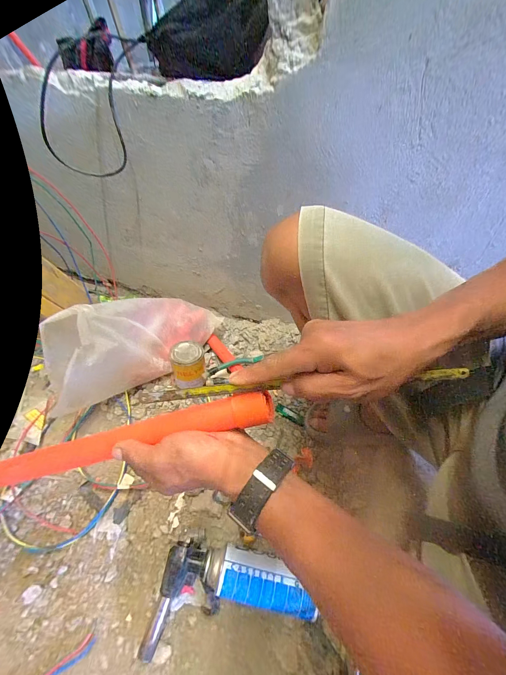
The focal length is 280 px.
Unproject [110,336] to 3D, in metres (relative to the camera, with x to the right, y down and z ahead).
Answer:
(-0.297, -0.002, 0.579)

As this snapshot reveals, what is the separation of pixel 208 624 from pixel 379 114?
832 millimetres

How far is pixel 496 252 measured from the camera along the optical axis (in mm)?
476

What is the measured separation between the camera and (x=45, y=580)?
1.508 feet

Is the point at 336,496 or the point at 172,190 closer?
the point at 336,496

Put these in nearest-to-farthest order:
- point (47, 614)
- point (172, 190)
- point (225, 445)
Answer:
point (225, 445) → point (47, 614) → point (172, 190)

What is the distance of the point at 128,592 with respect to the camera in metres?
0.453

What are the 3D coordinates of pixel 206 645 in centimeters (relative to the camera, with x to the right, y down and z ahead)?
(-7.1, 46.4, 41.8)

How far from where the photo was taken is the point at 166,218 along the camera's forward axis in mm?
700

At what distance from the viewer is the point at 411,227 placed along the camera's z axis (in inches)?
19.73

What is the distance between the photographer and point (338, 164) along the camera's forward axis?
1.583ft

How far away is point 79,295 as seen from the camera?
806 millimetres

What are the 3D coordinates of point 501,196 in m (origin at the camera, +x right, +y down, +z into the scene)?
(0.383, -0.218, 0.428)

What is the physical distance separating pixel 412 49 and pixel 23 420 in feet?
3.224

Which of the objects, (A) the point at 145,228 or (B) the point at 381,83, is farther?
(A) the point at 145,228

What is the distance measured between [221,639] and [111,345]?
531mm

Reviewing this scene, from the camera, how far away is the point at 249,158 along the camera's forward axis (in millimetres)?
537

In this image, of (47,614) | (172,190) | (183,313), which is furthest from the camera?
(183,313)

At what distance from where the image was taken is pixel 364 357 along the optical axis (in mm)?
218

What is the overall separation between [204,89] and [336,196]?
0.306 metres

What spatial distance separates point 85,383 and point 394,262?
599mm

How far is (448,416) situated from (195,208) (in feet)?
2.072

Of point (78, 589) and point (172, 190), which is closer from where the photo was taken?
point (78, 589)
